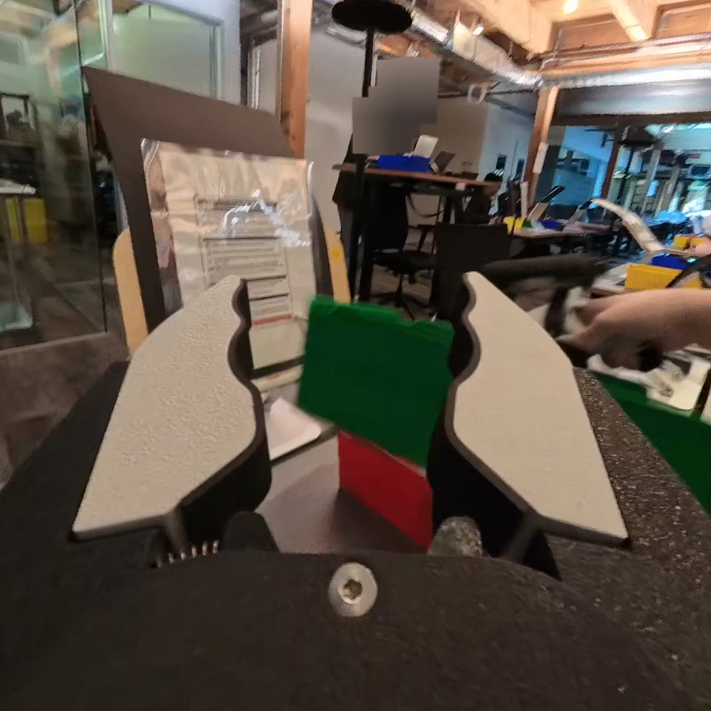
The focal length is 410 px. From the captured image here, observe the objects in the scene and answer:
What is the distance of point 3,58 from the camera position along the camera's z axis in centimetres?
353.9

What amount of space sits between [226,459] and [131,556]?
18mm

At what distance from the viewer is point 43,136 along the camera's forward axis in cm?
373.5

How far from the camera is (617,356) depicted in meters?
0.402

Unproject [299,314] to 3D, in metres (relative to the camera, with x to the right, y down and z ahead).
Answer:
(-0.081, -0.067, 0.604)

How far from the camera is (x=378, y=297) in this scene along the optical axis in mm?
3588

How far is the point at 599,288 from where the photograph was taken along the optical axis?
1950 mm

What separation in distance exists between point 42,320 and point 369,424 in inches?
129.15

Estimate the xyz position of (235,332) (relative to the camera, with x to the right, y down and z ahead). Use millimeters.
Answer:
(-29, -6, 99)

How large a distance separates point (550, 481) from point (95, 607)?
6.6 centimetres

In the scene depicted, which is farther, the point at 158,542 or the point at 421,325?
the point at 421,325

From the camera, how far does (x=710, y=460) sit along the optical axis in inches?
8.79

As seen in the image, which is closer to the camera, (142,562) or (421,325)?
(142,562)

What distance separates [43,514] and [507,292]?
0.484m

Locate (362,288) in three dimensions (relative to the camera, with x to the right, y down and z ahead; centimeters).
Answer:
(5.8, -53.4, 305.6)

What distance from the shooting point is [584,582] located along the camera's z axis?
0.058 meters

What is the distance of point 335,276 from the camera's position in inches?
25.78

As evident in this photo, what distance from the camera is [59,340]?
2.534 metres

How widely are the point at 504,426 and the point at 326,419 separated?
28.1 cm

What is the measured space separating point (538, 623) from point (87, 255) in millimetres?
4422
